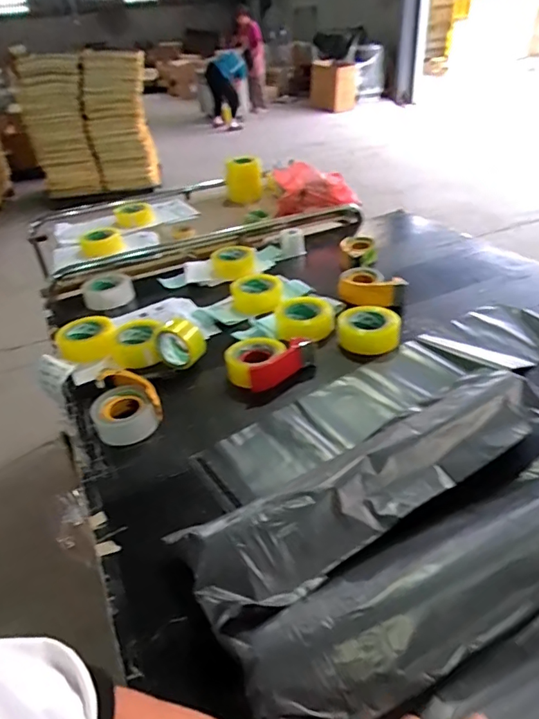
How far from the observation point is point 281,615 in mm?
541

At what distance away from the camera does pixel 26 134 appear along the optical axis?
235.2 centimetres

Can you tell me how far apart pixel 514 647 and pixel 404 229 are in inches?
51.09

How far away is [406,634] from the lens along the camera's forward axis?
51.8cm

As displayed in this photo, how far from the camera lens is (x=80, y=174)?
2.606m

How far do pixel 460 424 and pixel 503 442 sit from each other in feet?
0.220

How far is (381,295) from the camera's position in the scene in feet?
3.963

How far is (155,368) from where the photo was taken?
101.4cm

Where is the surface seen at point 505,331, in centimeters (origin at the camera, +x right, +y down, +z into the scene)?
(51.9, -6.1, 108.7)

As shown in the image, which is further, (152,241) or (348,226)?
(348,226)

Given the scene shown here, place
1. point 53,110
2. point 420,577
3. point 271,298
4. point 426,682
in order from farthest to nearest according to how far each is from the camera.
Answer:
point 53,110
point 271,298
point 420,577
point 426,682

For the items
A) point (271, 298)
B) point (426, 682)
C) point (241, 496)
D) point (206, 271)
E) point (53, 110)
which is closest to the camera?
point (426, 682)

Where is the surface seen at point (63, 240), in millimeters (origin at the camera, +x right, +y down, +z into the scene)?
(-591, -342, 1419)

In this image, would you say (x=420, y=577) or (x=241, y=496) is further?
(x=241, y=496)

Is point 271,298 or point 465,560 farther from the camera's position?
point 271,298

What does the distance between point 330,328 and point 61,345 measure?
58.5 cm

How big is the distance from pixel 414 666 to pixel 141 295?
1053mm

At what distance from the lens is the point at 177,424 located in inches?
34.93

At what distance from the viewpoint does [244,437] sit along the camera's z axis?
85.3 centimetres

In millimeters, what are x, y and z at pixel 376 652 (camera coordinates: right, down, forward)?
(109, 299, 505)

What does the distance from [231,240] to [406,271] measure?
1.710 feet

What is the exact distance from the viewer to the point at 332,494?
2.152 feet

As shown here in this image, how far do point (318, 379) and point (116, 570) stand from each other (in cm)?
50.6
